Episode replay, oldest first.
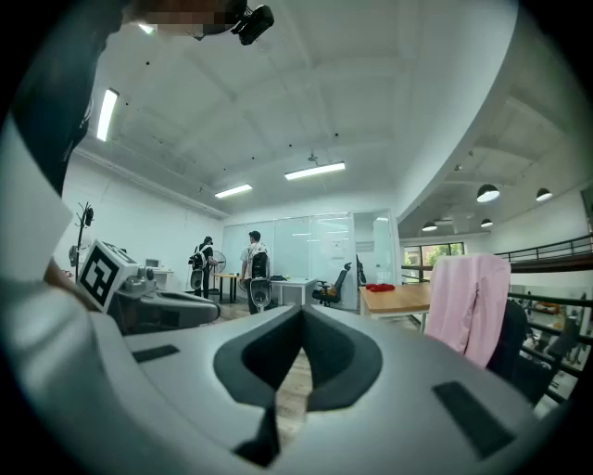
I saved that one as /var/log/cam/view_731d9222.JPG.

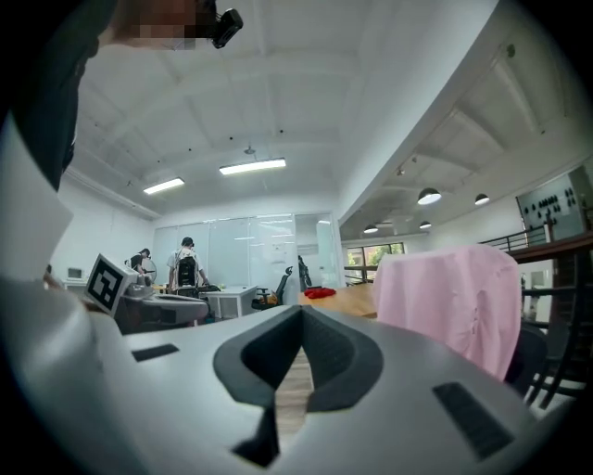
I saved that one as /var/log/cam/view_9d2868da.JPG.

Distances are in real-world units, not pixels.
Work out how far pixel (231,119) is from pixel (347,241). Around 5.51 m.
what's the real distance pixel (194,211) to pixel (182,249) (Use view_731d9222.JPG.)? Around 1.40 m.
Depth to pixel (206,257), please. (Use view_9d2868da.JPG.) Around 3.16 m.
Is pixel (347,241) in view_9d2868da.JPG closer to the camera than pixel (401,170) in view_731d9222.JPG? No.
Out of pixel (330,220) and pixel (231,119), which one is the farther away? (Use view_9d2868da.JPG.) Pixel (330,220).
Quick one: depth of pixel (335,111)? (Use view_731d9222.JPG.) Around 2.15 m.
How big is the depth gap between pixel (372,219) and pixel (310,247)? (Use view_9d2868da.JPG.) Around 1.80 m.
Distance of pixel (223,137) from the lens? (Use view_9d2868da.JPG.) Around 2.48 m.
